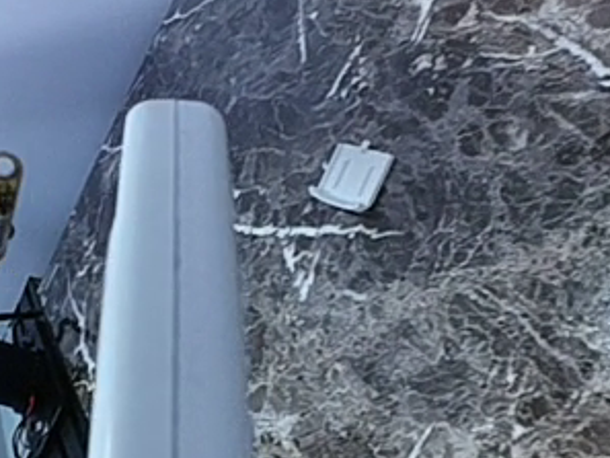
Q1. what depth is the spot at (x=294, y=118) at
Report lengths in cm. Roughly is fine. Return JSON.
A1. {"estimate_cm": 46}

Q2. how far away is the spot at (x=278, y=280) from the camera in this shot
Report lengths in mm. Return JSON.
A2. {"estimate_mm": 400}

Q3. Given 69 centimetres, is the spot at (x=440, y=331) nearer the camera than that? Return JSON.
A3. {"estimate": true}

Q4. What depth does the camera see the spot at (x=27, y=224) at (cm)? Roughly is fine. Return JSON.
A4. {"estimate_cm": 80}

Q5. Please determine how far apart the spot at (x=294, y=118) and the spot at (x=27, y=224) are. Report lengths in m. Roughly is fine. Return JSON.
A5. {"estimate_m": 0.47}

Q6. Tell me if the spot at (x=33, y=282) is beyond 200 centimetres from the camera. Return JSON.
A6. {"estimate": false}

